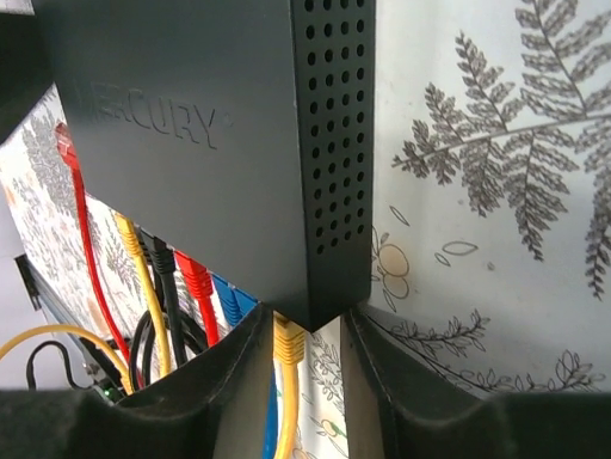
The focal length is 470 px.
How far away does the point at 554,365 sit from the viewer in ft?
0.338

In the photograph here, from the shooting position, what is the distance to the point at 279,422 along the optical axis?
207 millimetres

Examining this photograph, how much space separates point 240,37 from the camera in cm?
10.7

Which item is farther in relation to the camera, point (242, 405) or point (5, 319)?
point (5, 319)

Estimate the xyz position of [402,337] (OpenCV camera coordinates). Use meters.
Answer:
(0.029, 0.032, 0.136)

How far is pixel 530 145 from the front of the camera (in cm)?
9.1

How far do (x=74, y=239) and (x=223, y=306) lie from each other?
25.6 cm

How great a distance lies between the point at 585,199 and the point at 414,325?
0.059 metres

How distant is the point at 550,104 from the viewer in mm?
86

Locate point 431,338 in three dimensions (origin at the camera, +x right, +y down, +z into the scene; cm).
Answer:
(3.5, 3.0, 12.8)

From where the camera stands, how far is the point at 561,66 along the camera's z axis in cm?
8.3

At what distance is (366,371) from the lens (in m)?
0.089

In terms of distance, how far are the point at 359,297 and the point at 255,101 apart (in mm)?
62

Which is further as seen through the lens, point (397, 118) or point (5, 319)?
point (5, 319)

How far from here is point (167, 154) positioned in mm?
153

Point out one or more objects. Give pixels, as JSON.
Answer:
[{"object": "yellow cable", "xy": [284, 362]}]

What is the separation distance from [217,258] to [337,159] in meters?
0.061
